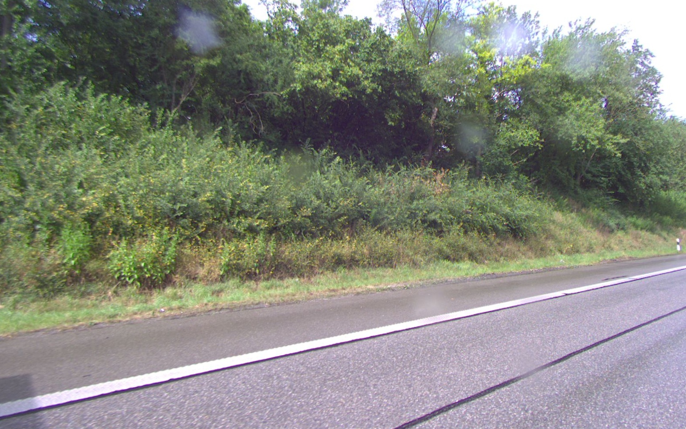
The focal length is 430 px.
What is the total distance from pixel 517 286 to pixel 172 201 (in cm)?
935

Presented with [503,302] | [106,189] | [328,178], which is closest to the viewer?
[503,302]

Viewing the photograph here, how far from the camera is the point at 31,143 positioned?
452 inches

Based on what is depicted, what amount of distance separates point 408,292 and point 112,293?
21.8 ft

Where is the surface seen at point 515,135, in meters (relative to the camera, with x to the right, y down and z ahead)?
(11.08, -4.86, 27.85)

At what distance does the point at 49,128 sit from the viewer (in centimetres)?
1235

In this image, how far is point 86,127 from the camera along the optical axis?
42.2 feet

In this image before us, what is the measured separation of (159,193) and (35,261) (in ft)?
10.7

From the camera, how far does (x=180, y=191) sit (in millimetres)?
11782

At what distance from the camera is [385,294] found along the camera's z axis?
9.77 metres

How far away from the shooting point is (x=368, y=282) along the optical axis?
11859 mm

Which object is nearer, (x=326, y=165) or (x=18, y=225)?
(x=18, y=225)

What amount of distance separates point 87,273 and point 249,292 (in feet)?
11.7

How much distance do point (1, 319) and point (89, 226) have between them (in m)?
3.66

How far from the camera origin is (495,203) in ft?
67.5

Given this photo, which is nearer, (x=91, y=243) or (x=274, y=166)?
(x=91, y=243)

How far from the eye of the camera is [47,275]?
893cm

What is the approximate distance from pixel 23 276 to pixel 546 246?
74.1 ft

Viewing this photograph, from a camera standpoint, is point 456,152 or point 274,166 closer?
point 274,166

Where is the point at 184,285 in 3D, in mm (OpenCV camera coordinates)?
(-3866, 1667, 10485)

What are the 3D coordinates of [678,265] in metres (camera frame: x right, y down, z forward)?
(14.18, 2.06, 18.13)

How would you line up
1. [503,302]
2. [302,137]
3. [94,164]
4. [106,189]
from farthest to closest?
[302,137], [94,164], [106,189], [503,302]

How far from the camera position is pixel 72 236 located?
935 cm
